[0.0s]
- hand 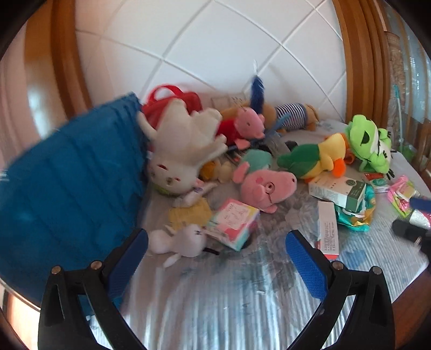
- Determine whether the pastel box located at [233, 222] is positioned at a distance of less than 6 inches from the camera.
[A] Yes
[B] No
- [B]
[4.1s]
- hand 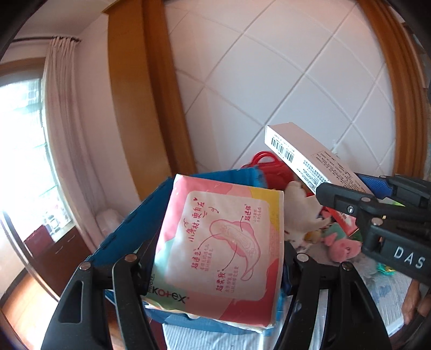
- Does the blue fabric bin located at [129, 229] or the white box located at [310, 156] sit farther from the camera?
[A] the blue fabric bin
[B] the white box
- [A]
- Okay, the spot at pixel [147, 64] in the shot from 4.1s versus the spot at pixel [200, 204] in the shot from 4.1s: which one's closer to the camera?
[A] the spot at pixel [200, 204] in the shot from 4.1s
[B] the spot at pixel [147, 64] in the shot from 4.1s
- [A]
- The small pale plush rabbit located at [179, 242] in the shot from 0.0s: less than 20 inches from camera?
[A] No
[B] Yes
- [B]
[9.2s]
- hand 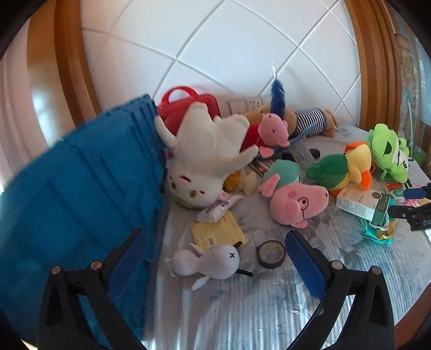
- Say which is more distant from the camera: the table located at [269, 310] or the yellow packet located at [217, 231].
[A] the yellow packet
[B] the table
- [A]
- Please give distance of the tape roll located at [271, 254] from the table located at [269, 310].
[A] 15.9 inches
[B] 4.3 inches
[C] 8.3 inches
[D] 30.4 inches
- [B]
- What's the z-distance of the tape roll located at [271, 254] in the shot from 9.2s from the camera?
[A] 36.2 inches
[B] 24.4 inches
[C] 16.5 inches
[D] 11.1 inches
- [D]
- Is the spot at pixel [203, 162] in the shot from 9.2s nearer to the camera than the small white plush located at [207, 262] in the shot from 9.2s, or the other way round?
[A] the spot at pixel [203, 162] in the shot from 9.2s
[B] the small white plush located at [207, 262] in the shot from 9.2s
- [B]
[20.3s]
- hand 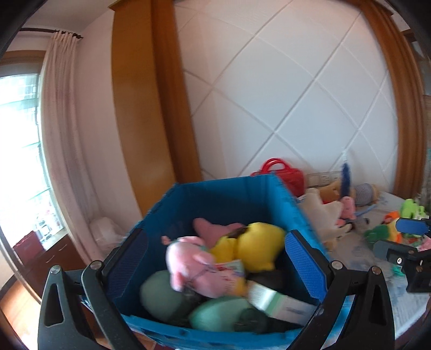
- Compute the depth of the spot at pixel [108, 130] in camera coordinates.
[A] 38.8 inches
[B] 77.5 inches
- [A]
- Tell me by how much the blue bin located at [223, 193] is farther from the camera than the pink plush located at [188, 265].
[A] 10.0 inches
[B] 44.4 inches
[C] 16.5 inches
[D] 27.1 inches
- [C]
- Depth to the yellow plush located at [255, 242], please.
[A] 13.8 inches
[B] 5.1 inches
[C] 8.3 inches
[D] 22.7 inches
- [A]
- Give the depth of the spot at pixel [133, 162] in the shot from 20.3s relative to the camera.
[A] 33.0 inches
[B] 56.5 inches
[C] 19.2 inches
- [A]
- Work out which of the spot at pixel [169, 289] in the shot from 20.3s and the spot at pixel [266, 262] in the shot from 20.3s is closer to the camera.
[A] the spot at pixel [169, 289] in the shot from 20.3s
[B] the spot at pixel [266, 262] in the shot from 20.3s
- [A]
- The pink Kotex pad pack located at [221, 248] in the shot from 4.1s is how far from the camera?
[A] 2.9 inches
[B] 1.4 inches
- [A]
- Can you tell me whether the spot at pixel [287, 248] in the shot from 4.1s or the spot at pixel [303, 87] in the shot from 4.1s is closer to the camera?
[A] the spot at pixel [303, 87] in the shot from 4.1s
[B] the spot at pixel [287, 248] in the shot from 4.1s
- [B]
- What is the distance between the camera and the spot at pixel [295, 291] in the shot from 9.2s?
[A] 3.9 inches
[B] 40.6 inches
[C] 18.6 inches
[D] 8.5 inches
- [D]
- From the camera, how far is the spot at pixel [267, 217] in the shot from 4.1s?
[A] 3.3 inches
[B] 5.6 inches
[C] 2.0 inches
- [A]
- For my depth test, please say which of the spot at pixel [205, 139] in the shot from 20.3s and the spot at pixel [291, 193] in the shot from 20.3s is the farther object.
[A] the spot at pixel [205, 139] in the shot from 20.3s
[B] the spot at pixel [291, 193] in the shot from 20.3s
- [A]
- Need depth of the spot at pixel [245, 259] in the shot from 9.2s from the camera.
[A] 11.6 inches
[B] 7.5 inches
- [A]
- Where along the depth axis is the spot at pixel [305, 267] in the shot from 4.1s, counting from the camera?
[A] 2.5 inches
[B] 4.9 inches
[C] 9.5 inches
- [A]
